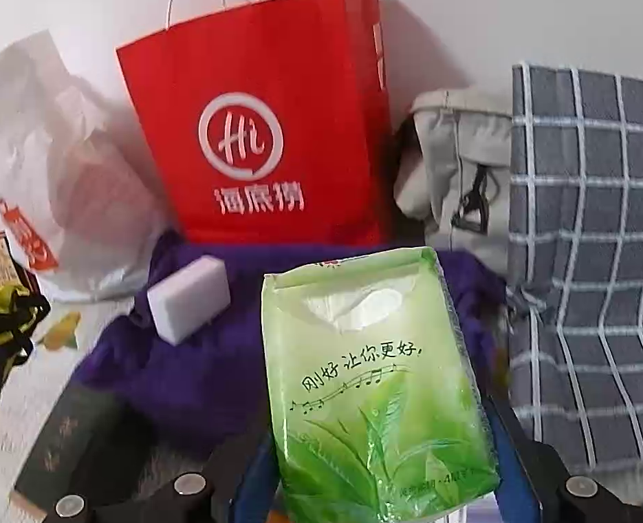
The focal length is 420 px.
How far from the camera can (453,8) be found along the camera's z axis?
13.96 inches

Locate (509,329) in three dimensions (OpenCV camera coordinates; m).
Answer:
(0.147, 0.053, 0.307)

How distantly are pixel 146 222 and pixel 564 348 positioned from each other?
44.6 centimetres

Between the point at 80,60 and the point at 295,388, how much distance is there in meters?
0.587

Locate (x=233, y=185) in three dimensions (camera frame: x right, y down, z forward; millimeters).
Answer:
(-87, -74, 405)

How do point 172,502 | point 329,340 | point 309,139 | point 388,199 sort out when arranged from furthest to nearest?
1. point 388,199
2. point 309,139
3. point 329,340
4. point 172,502

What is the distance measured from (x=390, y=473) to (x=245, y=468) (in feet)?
0.109

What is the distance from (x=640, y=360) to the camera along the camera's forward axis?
0.258 metres

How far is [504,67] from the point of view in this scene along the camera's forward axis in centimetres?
37.7

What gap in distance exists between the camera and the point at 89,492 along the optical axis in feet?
0.775

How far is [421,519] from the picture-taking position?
82mm

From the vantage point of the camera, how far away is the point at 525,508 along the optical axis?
65 mm

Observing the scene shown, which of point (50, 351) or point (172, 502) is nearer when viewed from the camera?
point (172, 502)

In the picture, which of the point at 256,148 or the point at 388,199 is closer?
the point at 256,148

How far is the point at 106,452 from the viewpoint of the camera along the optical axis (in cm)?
26.0

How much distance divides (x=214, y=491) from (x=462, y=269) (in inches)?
12.35

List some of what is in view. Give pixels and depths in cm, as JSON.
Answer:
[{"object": "green tissue pack", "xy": [377, 391], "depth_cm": 9.8}]

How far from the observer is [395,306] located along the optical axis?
11.0 centimetres
